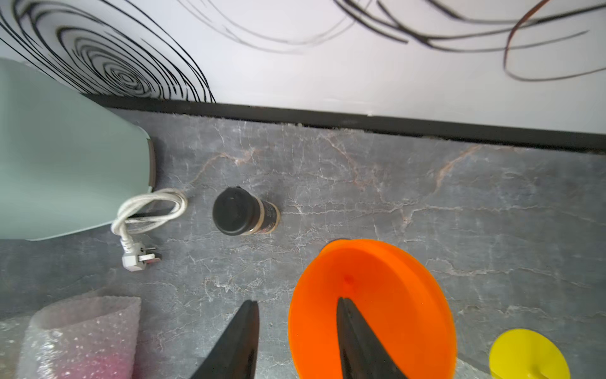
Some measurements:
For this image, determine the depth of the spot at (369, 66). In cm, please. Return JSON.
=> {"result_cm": 24.1}
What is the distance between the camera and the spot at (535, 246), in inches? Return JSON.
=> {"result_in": 9.7}
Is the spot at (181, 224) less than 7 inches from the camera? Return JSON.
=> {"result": false}
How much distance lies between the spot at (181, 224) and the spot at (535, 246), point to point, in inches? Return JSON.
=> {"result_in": 17.7}
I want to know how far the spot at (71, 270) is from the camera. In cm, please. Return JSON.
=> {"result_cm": 31.6}
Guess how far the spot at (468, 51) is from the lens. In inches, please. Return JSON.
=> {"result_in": 8.0}
